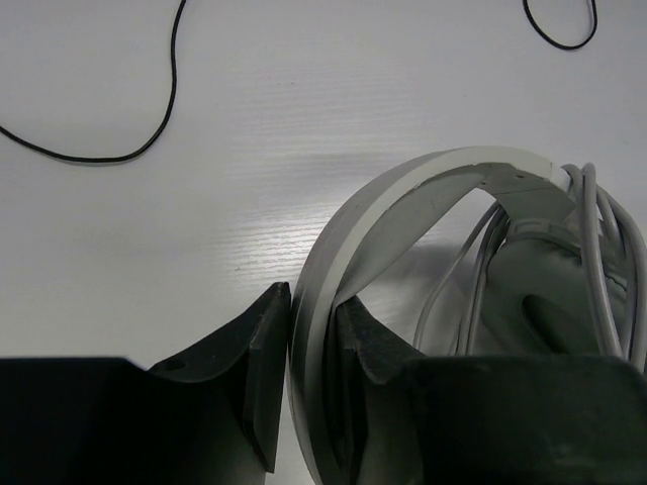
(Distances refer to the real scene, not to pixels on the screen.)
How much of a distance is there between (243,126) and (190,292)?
0.352 feet

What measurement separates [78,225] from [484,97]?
283mm

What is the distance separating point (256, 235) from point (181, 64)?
12.3cm

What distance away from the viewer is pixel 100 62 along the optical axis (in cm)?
23.9

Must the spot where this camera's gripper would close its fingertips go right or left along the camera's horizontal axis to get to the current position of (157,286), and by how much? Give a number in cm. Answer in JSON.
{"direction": "left", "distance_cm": 8.5}

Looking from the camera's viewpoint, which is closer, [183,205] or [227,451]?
[227,451]

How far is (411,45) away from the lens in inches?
11.50

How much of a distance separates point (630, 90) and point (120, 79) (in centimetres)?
38.9

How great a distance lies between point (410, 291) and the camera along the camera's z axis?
0.786 ft

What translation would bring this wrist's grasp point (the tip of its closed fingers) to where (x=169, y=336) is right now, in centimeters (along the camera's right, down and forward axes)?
(-7.6, 3.0, 5.7)

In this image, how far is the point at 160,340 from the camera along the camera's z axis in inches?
8.07

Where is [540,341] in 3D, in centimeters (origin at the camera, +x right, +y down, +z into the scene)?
(10.8, 4.7, 19.8)

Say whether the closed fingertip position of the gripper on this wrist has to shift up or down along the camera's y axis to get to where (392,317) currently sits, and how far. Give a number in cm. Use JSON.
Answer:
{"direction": "down", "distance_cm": 2.5}

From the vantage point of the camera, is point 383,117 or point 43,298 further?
point 383,117

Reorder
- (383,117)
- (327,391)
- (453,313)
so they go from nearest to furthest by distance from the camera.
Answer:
(327,391) < (453,313) < (383,117)

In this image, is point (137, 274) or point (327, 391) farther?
point (137, 274)

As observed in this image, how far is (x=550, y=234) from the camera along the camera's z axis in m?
0.175

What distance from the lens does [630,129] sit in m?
0.314

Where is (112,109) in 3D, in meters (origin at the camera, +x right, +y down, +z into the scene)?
(-0.127, -0.082, 0.233)

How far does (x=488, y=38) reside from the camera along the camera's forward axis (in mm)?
310

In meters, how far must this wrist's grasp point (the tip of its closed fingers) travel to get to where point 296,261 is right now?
0.082

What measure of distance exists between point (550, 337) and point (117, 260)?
22.6 centimetres

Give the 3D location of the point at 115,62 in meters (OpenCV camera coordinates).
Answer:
(-0.130, -0.115, 0.241)

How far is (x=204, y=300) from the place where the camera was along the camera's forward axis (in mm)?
215

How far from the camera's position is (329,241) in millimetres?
137

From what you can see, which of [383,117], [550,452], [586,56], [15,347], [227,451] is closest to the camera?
[550,452]

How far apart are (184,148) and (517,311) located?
0.208 meters
